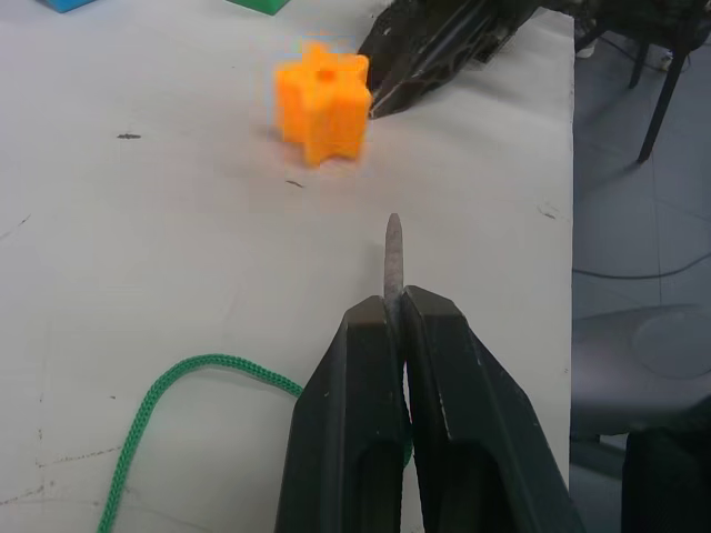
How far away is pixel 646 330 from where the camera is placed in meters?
0.304

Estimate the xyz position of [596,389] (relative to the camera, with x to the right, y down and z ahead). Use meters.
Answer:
(0.169, 0.088, 0.304)

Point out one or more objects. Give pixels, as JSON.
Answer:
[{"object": "lace", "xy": [167, 382]}]

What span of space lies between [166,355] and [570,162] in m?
0.176

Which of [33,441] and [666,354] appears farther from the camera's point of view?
[666,354]

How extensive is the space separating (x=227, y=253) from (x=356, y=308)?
0.066 m

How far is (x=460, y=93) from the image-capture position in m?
0.207

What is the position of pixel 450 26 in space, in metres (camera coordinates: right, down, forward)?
(0.039, -0.098, 0.179)

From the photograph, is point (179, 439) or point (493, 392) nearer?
point (493, 392)

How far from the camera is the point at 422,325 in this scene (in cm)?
7.6

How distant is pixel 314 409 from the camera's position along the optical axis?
6.5 centimetres

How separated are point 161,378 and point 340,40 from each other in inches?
7.11

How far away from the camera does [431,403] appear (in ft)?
0.208

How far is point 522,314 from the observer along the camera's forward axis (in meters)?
0.142

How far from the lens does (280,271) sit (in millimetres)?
137

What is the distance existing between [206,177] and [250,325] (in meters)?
0.062

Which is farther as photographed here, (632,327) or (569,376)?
(632,327)

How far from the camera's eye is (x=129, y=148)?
0.156 metres
